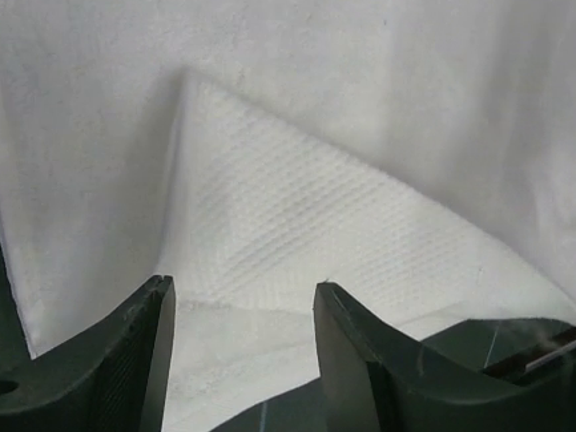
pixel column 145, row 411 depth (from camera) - 4.1 in.
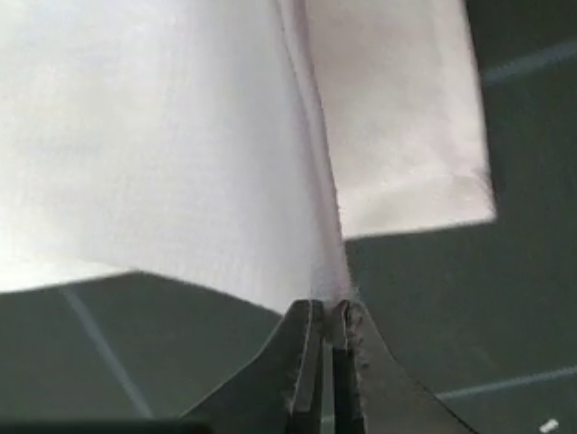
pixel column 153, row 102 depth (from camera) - 9.2 in.
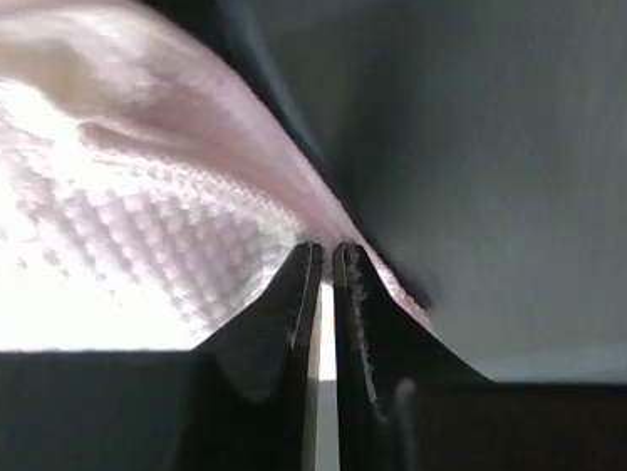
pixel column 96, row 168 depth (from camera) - 6.0 in.
